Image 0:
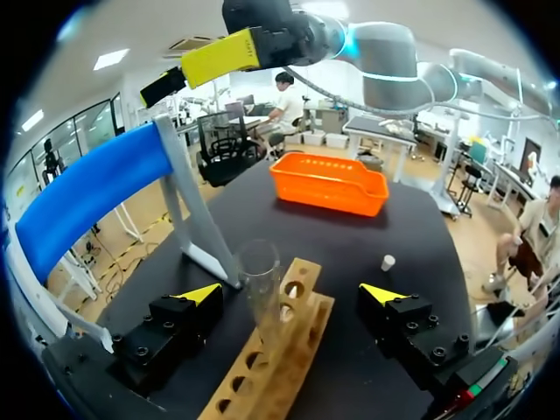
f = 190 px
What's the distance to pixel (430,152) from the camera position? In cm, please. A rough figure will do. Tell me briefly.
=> Around 363 cm.
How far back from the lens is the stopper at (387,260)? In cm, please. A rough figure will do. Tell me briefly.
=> 29 cm from the camera.
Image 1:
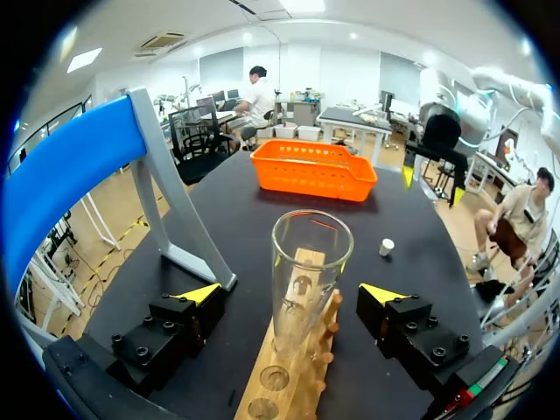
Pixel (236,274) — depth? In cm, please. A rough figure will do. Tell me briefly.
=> Roughly 27 cm from the viewpoint.
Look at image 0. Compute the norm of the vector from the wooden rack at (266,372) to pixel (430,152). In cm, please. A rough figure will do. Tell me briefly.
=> Best guess: 552 cm.
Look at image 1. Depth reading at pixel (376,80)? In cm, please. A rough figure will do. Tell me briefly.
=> 343 cm from the camera.
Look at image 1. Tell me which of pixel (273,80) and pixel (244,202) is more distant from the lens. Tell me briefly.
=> My answer is pixel (273,80).
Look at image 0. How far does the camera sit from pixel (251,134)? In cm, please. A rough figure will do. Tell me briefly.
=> Around 239 cm.
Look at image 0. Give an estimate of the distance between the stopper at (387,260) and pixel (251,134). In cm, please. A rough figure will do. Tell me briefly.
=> Around 254 cm, point to point.
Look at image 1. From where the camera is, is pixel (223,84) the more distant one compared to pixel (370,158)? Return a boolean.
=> True
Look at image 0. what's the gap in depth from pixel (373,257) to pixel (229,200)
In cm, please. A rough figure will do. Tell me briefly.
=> My estimate is 17 cm.
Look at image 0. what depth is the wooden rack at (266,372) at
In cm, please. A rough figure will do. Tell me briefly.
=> I'd say 12 cm.
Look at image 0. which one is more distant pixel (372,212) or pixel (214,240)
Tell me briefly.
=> Pixel (372,212) is more distant.
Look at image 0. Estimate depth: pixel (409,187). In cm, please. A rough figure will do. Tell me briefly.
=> It's about 55 cm away.
